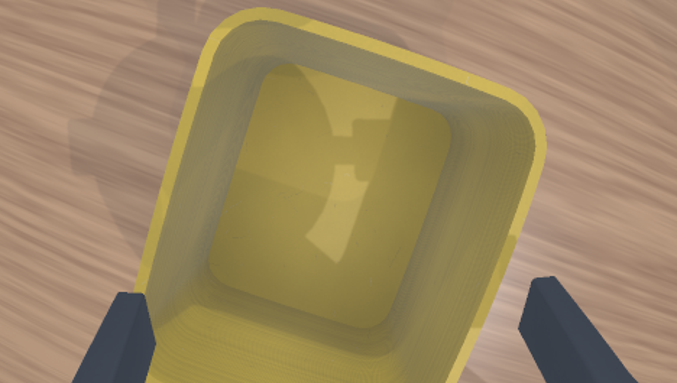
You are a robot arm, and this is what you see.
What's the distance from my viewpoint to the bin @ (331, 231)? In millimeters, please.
Roughly 206 mm.
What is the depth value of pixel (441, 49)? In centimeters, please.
About 20.0 cm from the camera.
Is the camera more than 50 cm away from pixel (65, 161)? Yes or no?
No.
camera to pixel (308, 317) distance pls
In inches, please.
8.1 in.
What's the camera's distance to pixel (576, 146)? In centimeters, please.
Pixel (576, 146) sits about 20.7 cm away.
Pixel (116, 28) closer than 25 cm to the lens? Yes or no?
Yes.
